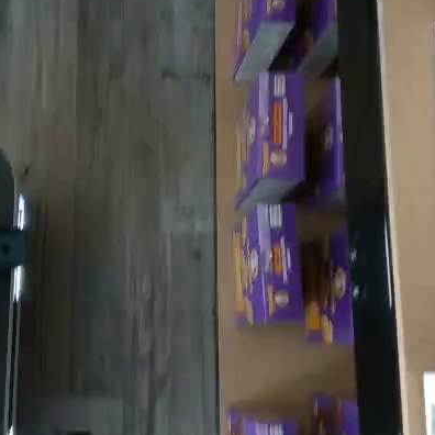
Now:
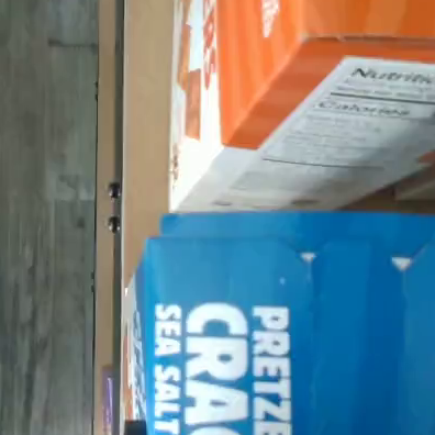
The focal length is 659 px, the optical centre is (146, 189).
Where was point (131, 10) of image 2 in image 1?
[391, 73]
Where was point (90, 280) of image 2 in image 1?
[210, 316]
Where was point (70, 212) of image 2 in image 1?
[187, 245]
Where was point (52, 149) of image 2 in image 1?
[167, 182]
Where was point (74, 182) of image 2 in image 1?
[189, 214]
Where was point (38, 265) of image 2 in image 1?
[157, 299]
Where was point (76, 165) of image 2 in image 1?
[192, 198]
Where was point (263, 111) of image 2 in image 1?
out of view
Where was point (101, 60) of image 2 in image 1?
[218, 93]
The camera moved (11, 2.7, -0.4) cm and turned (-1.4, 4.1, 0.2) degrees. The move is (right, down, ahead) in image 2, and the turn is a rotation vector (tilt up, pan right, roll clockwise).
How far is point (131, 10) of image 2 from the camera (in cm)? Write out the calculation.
In image 1: (391, 73)
Lens distortion: small
With the camera's turn undone = (391, 73) rotated by (1.4, -4.1, -0.2) degrees = (339, 58)
Shift in x = 339 - 131 = 208 px
Pixels from centre = 339 - 146 = 193 px
Depth = (focal length * move right - pixels from centre * move ahead) / shift = (659 * 11 - 193 * (-0.4)) / 208 = (7249 - (-77.2)) / 208 = 7326.2 / 208 = 35.2 cm
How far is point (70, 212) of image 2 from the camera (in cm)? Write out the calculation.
In image 1: (187, 245)
Lens distortion: small
With the camera's turn undone = (187, 245) rotated by (1.4, -4.1, -0.2) degrees = (140, 229)
Shift in x = 140 - 70 = 70 px
Pixels from centre = 140 - 146 = -6 px
Depth = (focal length * move right - pixels from centre * move ahead) / shift = (659 * 11 - (-6) * (-0.4)) / 70 = (7249 - 2.4) / 70 = 7246.6 / 70 = 103.5 cm
